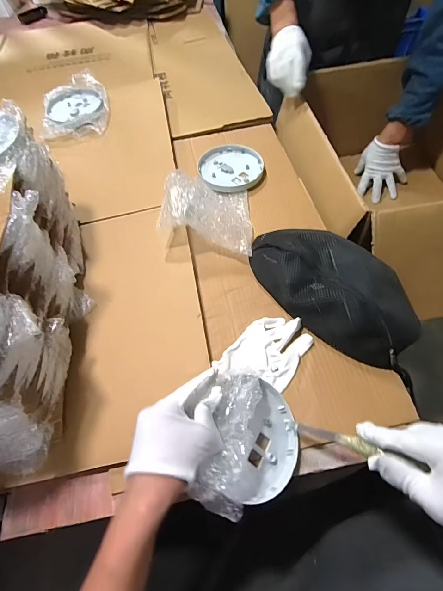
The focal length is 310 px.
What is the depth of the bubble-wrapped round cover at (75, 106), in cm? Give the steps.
Edge pixels: (81, 72), (80, 136)
Physical span ≈ 15.4 cm
Apparent span = √((81 − 80)² + (136 − 72)²) = 64 px
Depth = focal length × physical span ÷ apparent span = 310 × 15.4 ÷ 64 = 74.6 cm
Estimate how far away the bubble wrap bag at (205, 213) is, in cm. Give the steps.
Edge pixels: (162, 200), (253, 230)
Physical span ≈ 17.0 cm
Apparent span = √((253 − 162)² + (230 − 200)²) = 96 px
Depth = focal length × physical span ÷ apparent span = 310 × 17.0 ÷ 96 = 54.9 cm
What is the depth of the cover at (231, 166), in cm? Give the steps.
Edge pixels: (197, 168), (264, 168)
Physical span ≈ 14.3 cm
Apparent span = 264 − 197 = 67 px
Depth = focal length × physical span ÷ apparent span = 310 × 14.3 ÷ 67 = 66.2 cm
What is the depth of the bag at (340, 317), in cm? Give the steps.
Edge pixels: (256, 237), (414, 343)
Physical span ≈ 28.8 cm
Apparent span = √((414 − 256)² + (343 − 237)²) = 190 px
Depth = focal length × physical span ÷ apparent span = 310 × 28.8 ÷ 190 = 47.0 cm
